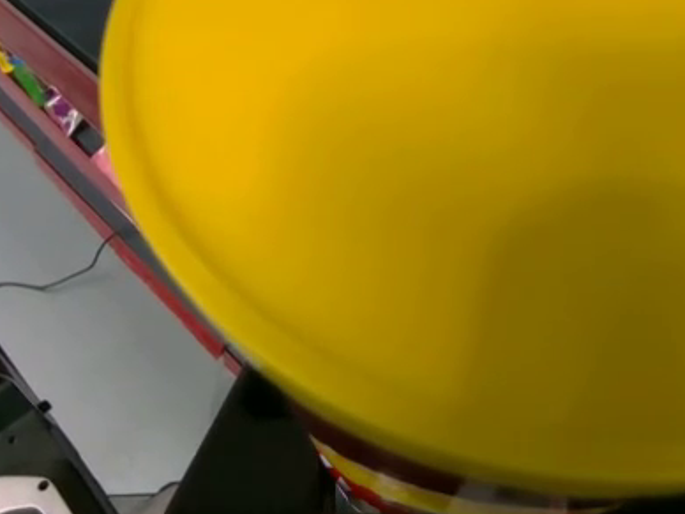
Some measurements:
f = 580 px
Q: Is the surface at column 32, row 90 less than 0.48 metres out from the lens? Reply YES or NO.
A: NO.
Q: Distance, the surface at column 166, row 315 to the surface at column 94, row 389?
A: Approximately 0.22 metres.
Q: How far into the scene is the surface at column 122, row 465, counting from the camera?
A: Approximately 1.24 metres.
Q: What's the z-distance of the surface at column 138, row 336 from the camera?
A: Approximately 1.37 metres.
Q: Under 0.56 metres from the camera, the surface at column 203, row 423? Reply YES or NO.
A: NO.
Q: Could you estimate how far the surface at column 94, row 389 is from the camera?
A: Approximately 1.34 metres.
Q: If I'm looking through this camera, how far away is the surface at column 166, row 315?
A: Approximately 1.37 metres.
